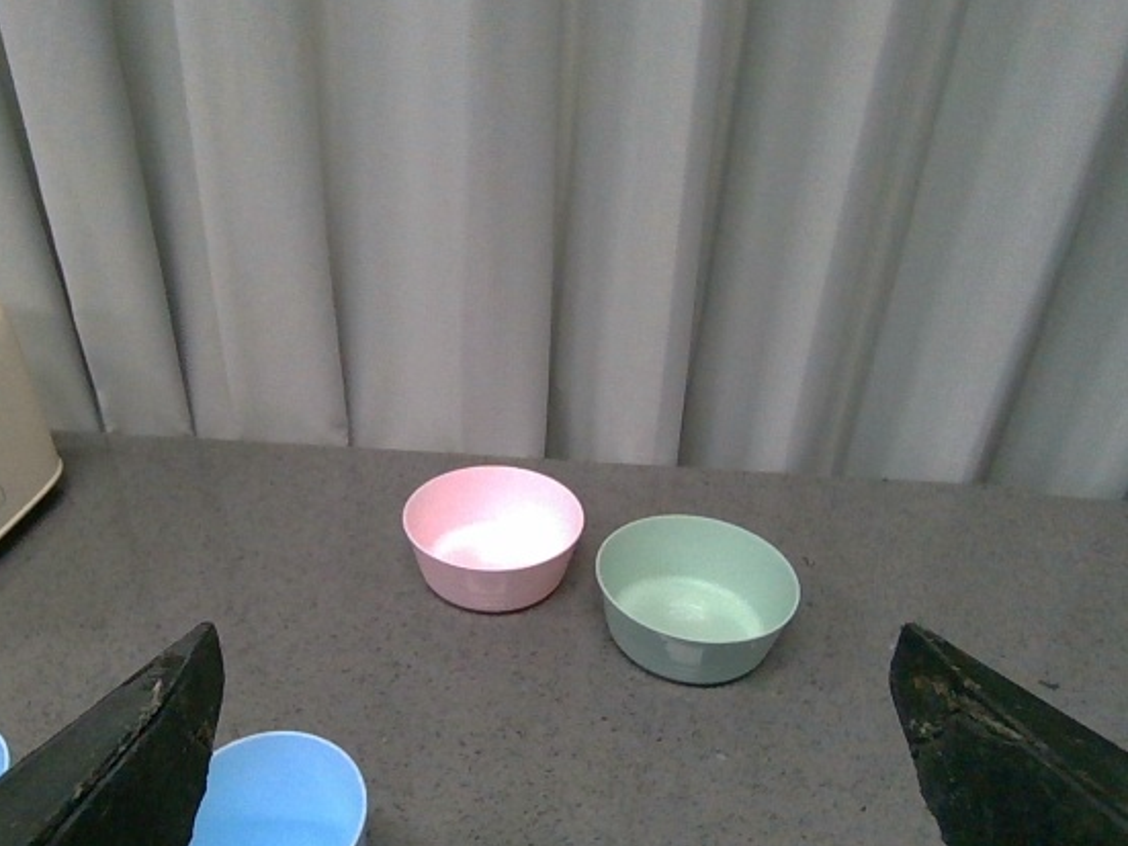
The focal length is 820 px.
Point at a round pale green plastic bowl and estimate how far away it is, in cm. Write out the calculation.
Location: (699, 590)
Edge pixels: (604, 599), (799, 599)
Apparent size = 799 - 604 = 195 px
True size ≈ 11.4 cm
Depth = focal length × true size / apparent size = 820 × 11.4 / 195 = 47.9 cm
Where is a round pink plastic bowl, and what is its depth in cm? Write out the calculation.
Location: (494, 533)
Edge pixels: (410, 538), (576, 538)
Apparent size = 576 - 410 = 166 px
True size ≈ 11.1 cm
Depth = focal length × true size / apparent size = 820 × 11.1 / 166 = 54.8 cm
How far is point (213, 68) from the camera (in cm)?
54.9
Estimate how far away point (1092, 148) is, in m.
0.535
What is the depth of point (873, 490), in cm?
65.1
